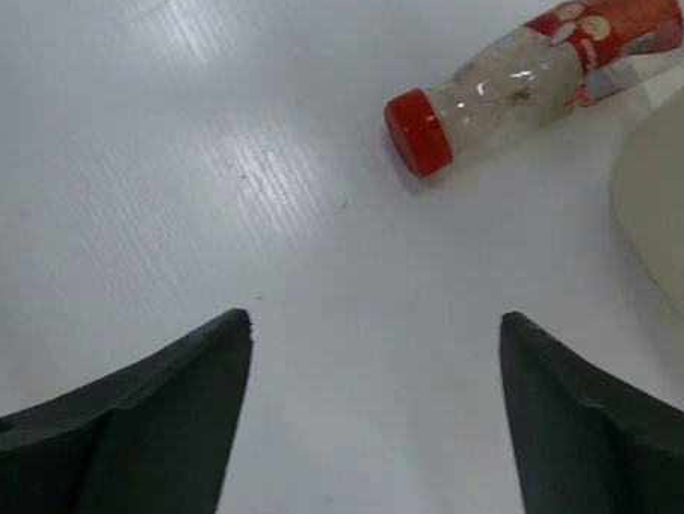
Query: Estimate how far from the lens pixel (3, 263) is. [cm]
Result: 28.5
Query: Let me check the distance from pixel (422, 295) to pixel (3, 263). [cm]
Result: 19.6
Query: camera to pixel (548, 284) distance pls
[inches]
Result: 11.9
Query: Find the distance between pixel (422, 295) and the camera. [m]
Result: 0.297
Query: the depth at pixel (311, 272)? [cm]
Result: 29.5
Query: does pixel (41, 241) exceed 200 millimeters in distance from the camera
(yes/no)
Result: yes
